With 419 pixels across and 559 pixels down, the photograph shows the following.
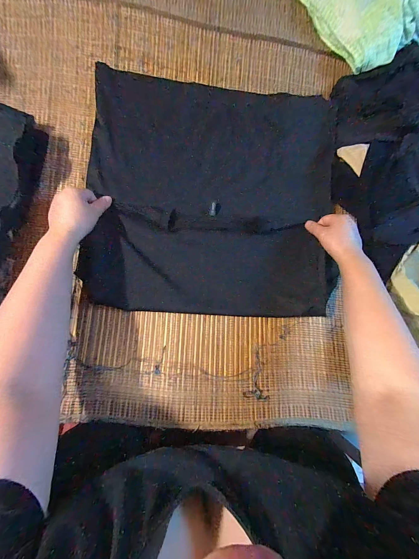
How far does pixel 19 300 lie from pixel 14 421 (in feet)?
0.438

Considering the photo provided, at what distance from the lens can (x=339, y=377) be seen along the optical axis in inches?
15.54

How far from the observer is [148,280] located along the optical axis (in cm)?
40.2

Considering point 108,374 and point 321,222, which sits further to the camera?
point 321,222

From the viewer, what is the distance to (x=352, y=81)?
469 millimetres

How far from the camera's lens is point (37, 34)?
0.409 m

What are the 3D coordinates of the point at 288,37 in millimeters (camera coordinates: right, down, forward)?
(166, -509, 466)

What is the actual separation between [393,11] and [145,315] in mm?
714

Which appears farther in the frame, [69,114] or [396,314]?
[69,114]

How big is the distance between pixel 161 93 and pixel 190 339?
0.469 metres

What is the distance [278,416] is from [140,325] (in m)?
0.281

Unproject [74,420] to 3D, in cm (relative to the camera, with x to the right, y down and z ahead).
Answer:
(-20.8, 21.7, 34.1)

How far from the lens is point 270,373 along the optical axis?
39.2 cm

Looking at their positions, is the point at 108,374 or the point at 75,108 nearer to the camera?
the point at 108,374

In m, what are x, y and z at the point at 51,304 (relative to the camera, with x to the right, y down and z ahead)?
(-0.208, 0.033, 0.291)

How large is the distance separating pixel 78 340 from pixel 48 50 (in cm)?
53.6

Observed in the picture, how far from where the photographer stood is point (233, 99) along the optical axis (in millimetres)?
450

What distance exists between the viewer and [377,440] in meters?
0.235

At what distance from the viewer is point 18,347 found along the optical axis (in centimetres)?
25.2

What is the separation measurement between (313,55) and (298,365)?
632mm

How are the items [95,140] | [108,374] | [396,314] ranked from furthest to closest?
1. [95,140]
2. [108,374]
3. [396,314]

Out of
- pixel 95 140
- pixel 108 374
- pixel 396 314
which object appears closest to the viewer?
pixel 396 314

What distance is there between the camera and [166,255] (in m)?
0.405
